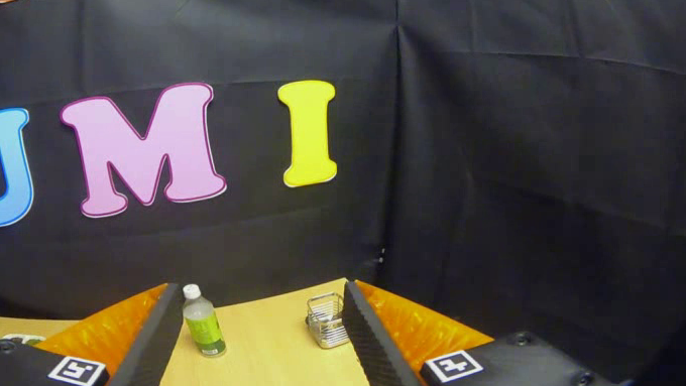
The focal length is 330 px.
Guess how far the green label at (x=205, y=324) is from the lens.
52.2 centimeters
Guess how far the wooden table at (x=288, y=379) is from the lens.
53.2 centimeters
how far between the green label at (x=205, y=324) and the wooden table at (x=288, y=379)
20.2 centimeters
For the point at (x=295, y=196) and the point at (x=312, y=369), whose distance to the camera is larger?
the point at (x=295, y=196)
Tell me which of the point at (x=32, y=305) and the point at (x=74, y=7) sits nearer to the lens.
the point at (x=74, y=7)
